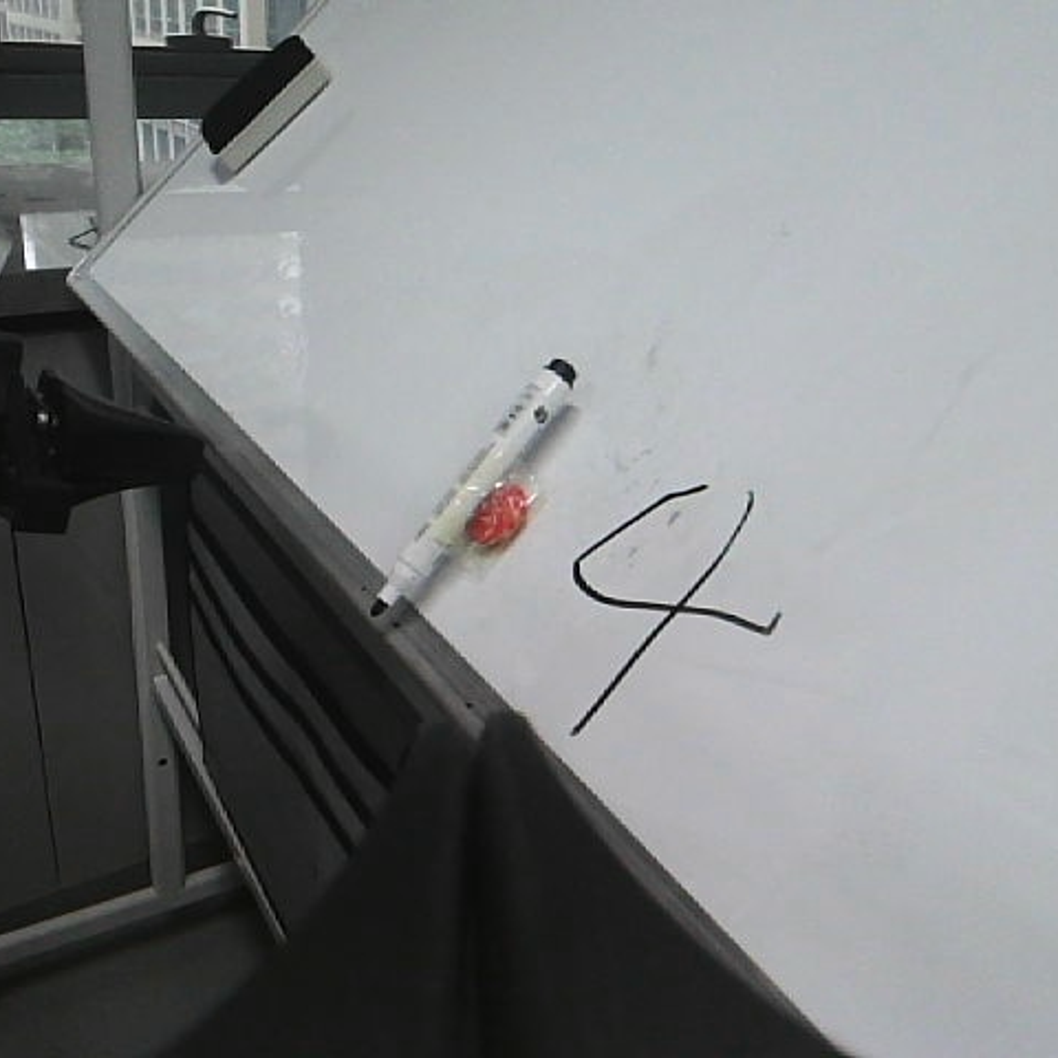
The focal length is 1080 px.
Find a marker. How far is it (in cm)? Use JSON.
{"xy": [543, 397], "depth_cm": 43.8}
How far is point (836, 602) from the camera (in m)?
0.336
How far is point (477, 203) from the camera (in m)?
0.596
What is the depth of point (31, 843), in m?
1.250
